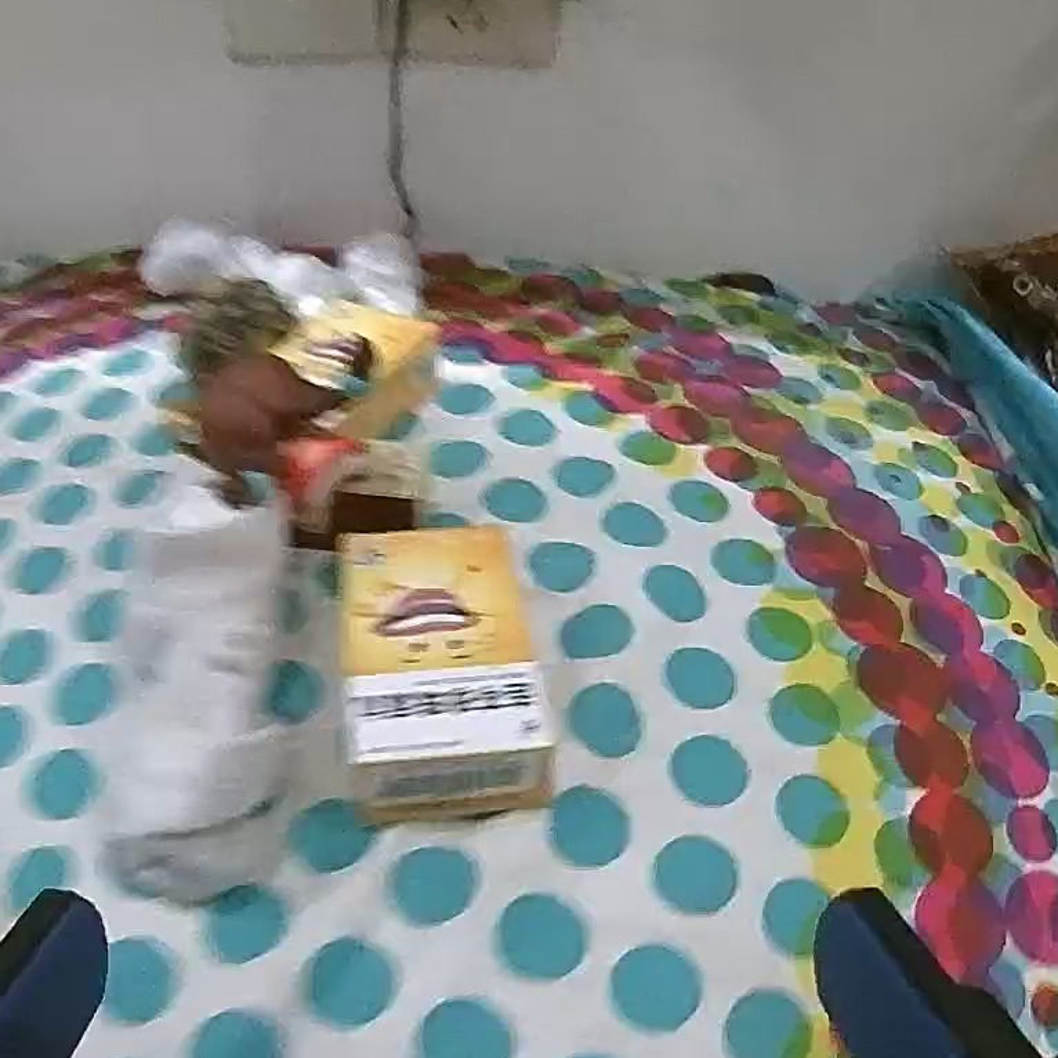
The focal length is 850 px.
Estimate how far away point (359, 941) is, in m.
0.208
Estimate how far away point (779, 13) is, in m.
0.306
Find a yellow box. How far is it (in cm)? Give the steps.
Position in the image: (445, 669)
Edge pixels: (342, 680), (538, 661)
Span in the image = sqrt((538 - 342)^2 + (680 - 661)^2) = 197 px
True span ≈ 5.2 cm
Depth = focal length * true span / span in the image = 850 * 5.2 / 197 = 22.4 cm
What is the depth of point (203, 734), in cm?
19.1
